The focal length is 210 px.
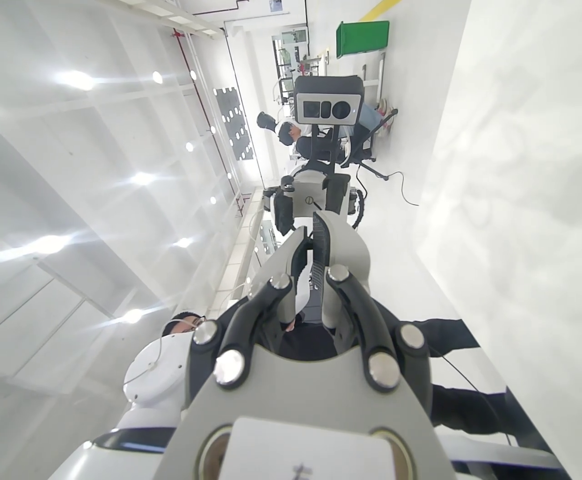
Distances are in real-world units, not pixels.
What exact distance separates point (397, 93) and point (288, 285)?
235.4 cm

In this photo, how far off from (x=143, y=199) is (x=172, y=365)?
4.683 metres

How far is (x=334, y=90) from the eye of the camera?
7.63 inches

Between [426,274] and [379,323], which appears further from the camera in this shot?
[426,274]

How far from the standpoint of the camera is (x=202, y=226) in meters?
5.366

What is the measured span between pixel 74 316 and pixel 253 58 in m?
6.875

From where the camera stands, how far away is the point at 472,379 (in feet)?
4.249

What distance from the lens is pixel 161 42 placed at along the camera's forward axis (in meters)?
4.601

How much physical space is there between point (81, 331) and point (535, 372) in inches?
207.90

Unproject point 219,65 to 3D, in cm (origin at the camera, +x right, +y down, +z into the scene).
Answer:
(-252.5, -451.3, 573.3)

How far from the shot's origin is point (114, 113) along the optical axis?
355.3 centimetres

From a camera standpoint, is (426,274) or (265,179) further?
(265,179)

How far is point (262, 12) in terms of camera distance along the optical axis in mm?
5139

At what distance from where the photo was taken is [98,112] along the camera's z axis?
3.322m

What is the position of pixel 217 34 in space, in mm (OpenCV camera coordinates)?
(-2452, -5104, 5434)

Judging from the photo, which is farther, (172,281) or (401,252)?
(172,281)

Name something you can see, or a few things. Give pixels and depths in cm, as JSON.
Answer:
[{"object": "green bin", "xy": [361, 38], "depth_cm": 191.4}]

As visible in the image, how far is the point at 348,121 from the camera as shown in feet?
0.685
